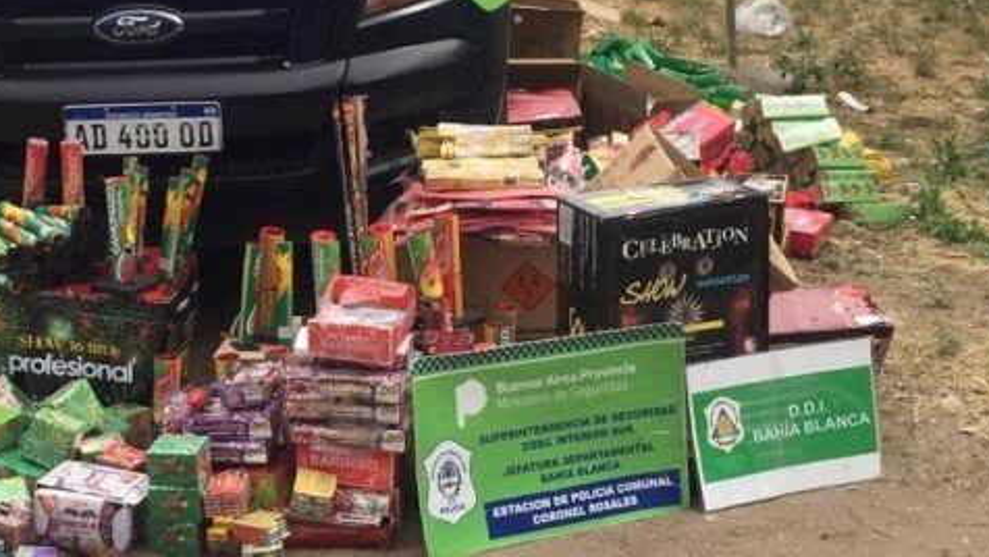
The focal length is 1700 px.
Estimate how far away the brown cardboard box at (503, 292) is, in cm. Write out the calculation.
Endpoints: (518, 238), (518, 338)
Physical span ≈ 28.5 cm
Apparent span = 338 - 238 = 100 px
Depth = focal length · physical span / apparent span = 1700 · 28.5 / 100 = 484.5 cm
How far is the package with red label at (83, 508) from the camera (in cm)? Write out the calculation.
Endpoints: (31, 494), (148, 494)
Physical span ≈ 27.7 cm
Apparent span = 148 - 31 = 117 px
Depth = focal length · physical span / apparent span = 1700 · 27.7 / 117 = 402.5 cm
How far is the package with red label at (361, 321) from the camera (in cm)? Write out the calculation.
Endpoints: (308, 321), (414, 321)
Physical span ≈ 25.8 cm
Apparent span = 414 - 308 = 106 px
Depth = focal length · physical span / apparent span = 1700 · 25.8 / 106 = 413.8 cm
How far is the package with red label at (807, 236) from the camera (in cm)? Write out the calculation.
Endpoints: (807, 208), (807, 259)
Physical span ≈ 18.1 cm
Apparent span = 259 - 208 = 51 px
Depth = focal length · physical span / apparent span = 1700 · 18.1 / 51 = 603.3 cm
